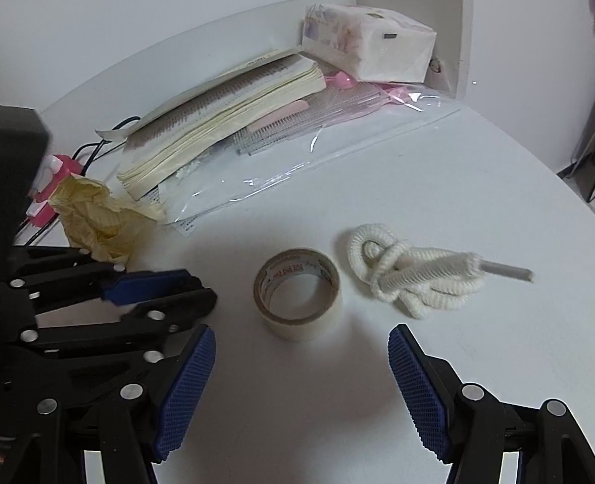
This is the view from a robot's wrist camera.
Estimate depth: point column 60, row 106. 26.7 centimetres.
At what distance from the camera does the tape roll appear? 17.5 centimetres.
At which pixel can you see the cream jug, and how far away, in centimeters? I can't answer that: there isn't a cream jug in the photo.
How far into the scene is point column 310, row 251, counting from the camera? 16.7 centimetres.
